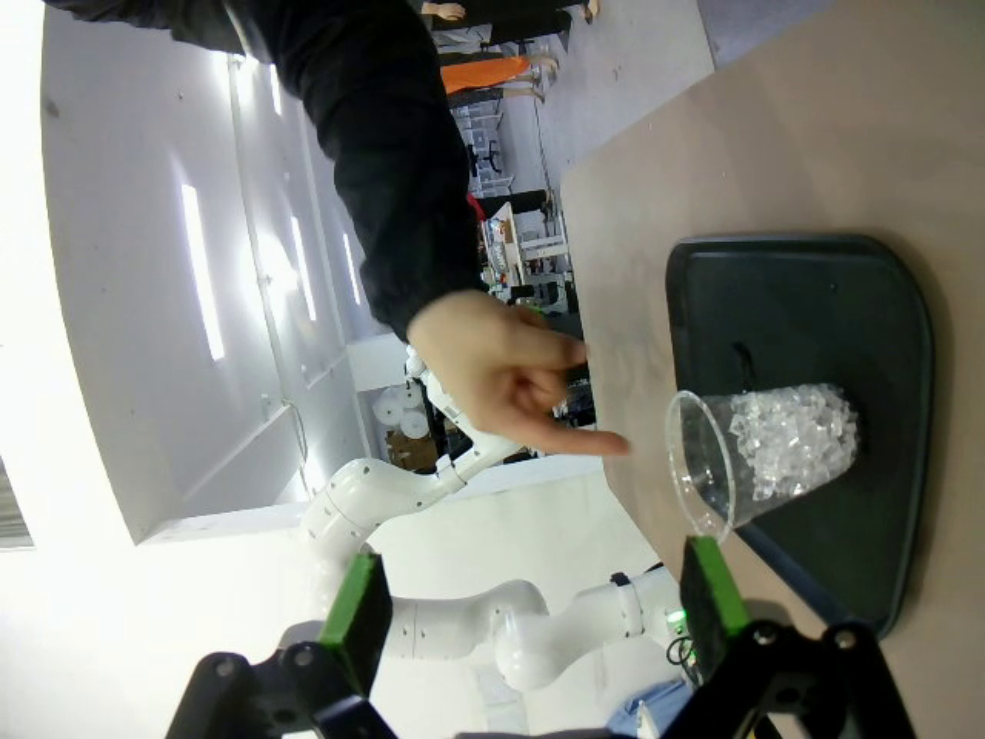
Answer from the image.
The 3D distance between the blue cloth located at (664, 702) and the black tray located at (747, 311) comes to 2.282 metres.
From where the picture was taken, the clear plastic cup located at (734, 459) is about 0.272 metres away.
